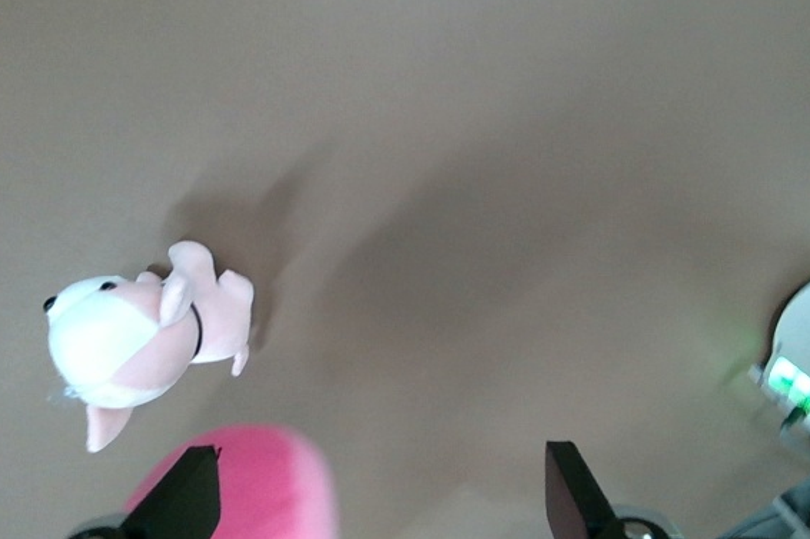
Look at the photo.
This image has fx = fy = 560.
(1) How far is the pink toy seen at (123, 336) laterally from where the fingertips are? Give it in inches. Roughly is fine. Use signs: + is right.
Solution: -8
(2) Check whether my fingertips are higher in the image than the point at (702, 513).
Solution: yes
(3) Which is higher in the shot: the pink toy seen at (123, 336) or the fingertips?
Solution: the pink toy seen at (123, 336)
